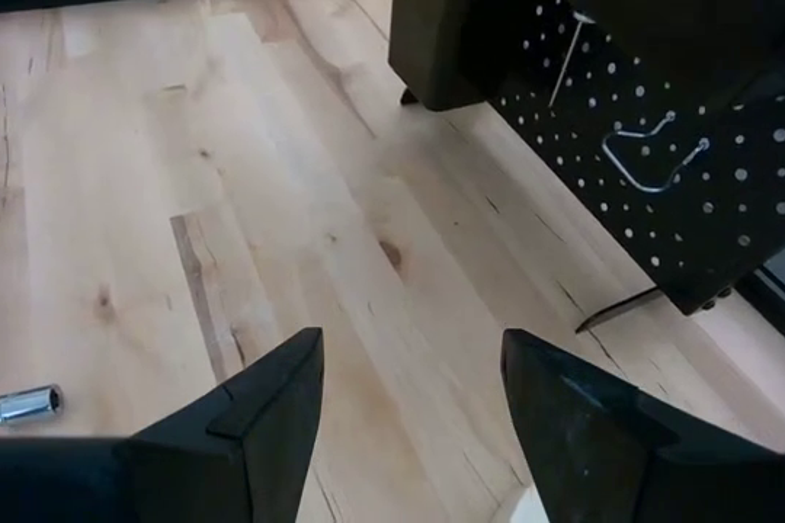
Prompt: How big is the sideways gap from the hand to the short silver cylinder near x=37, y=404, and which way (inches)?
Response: 7.1in to the left

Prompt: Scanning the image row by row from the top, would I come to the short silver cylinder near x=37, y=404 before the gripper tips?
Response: no

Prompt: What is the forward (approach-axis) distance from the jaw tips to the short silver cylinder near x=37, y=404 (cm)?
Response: 10.2cm

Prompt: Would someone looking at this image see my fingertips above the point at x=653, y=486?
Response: yes

